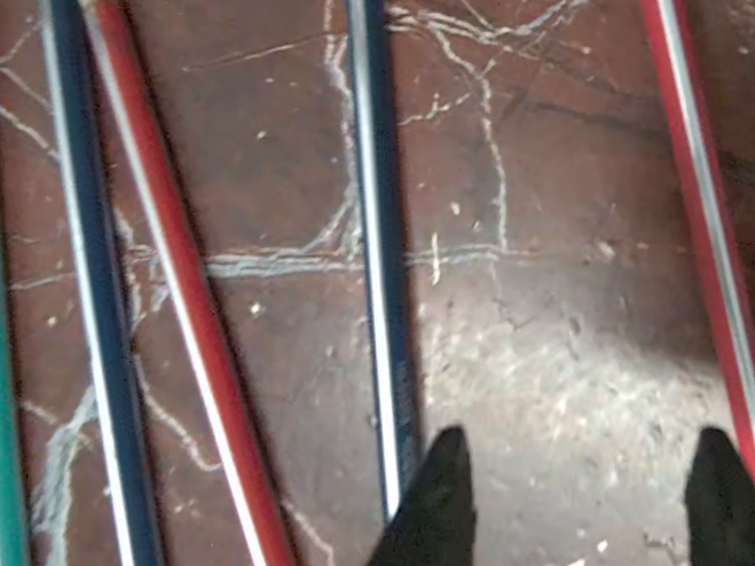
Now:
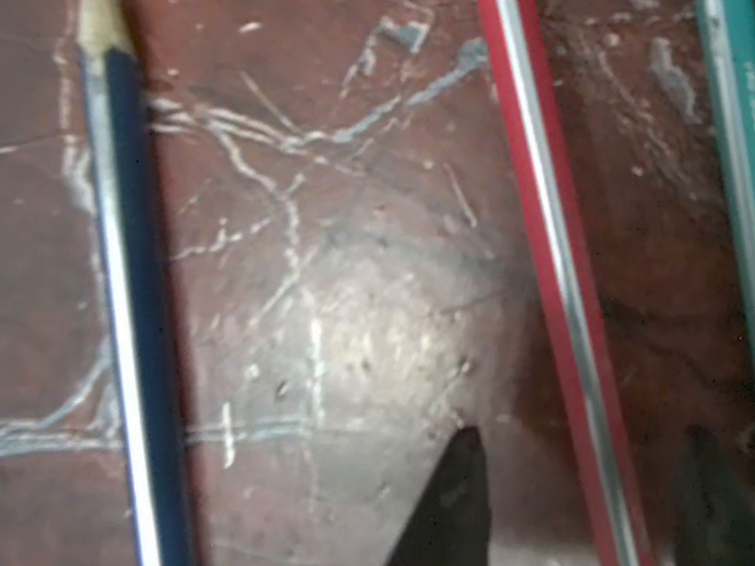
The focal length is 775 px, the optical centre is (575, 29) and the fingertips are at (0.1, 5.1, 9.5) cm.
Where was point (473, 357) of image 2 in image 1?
[620, 197]
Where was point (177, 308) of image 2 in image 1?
[401, 162]
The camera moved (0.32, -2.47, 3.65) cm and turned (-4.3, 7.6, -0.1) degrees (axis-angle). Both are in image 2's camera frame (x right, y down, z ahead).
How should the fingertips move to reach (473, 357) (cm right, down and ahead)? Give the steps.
Match in image 1: (620, 197)
Lens distortion: small
Without the rotation = (620, 197) rotated by (4.3, -7.6, 0.1) degrees = (517, 137)
Parallax in y = 137 - 357 = -220 px
Pixels from centre = 137 - 29 = 108 px
Depth = (focal length * move down - pixels from centre * move ahead) / parallax = (775 * (-2.47) - 108 * 3.65) / (-220) = (-1914.25 - 394.2) / (-220) = -2308.45 / (-220) = 10.5 cm
Right of the camera: about -1.4 cm
Down from the camera: about 4.2 cm
Offset = (right, down, depth) - fingertips = (-1.4, 4.2, 10.5) - (0.1, 5.1, 9.5) = (-1.5, -0.9, 1.0) cm
If I closed now, would that point be between the fingertips? maybe
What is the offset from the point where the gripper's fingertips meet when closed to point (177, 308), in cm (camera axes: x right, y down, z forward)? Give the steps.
Match in image 1: (401, 162)
Lens distortion: small
Without the rotation = (401, 162) rotated by (4.3, -7.6, 0.1) degrees = (291, 106)
Parallax in y = 106 - 308 = -202 px
Pixels from centre = 106 - 29 = 77 px
Depth = (focal length * move down - pixels from centre * move ahead) / parallax = (775 * (-2.47) - 77 * 3.65) / (-202) = (-1914.25 - 281.05) / (-202) = -2195.3 / (-202) = 10.9 cm
Right of the camera: about -5.7 cm
Down from the camera: about 3.6 cm
Offset = (right, down, depth) - fingertips = (-5.7, 3.6, 10.9) - (0.1, 5.1, 9.5) = (-5.8, -1.5, 1.4) cm
If I closed now, would that point be between the fingertips? no
